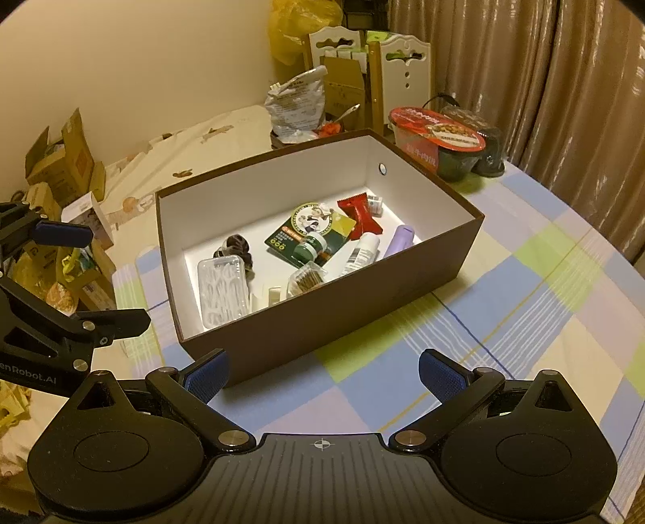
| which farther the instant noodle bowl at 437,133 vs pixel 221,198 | the instant noodle bowl at 437,133 |
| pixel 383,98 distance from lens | 986 mm |
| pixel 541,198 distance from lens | 464 mm |
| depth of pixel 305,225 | 418 mm |
